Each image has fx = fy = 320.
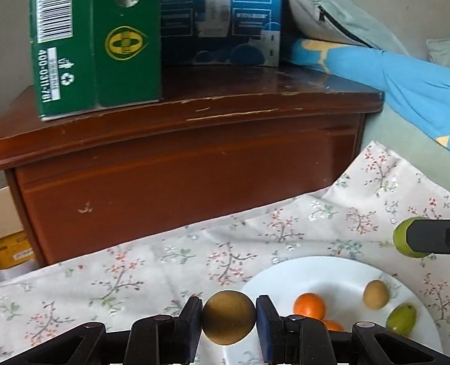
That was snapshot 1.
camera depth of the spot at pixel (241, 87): 14.0 inches
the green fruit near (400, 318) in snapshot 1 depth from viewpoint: 9.4 inches
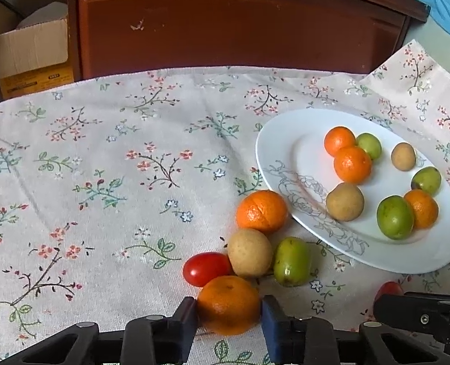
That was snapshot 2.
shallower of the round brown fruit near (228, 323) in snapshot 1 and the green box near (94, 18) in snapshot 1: the round brown fruit
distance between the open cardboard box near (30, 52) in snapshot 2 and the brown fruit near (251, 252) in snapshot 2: 17.1 inches
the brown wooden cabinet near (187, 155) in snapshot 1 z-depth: 13.3 inches
